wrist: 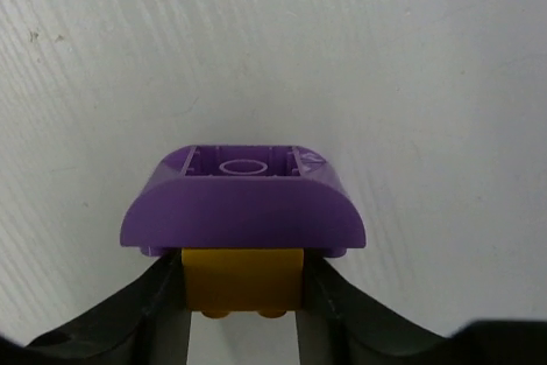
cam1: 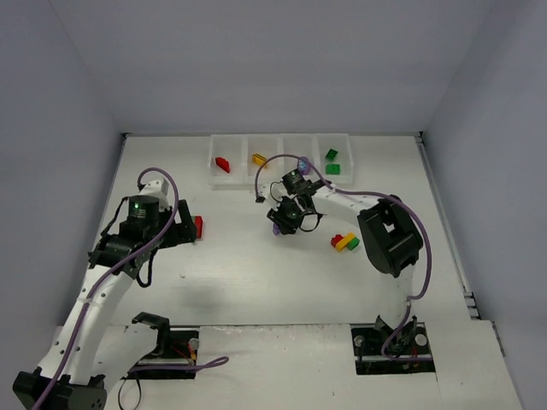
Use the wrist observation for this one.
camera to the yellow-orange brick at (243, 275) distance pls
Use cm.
Roughly 12 centimeters.
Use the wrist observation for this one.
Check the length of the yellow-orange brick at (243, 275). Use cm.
Roughly 3 centimeters.
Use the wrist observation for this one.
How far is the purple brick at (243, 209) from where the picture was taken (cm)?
Roughly 11 centimeters.
